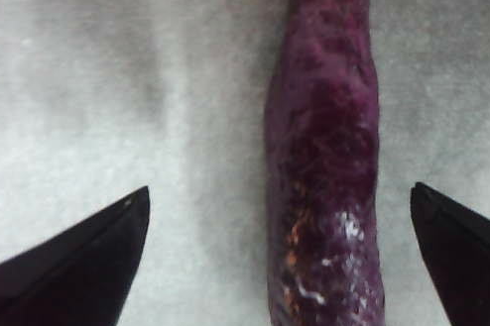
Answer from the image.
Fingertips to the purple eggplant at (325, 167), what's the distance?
20 mm

